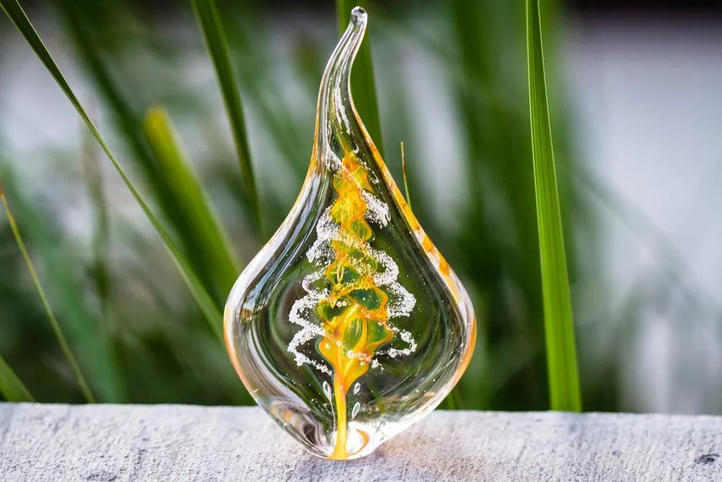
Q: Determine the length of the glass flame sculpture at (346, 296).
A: about 14.8 cm
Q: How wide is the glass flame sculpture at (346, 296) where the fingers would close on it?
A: about 7.8 cm
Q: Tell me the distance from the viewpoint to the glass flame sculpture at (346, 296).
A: about 41.1 cm
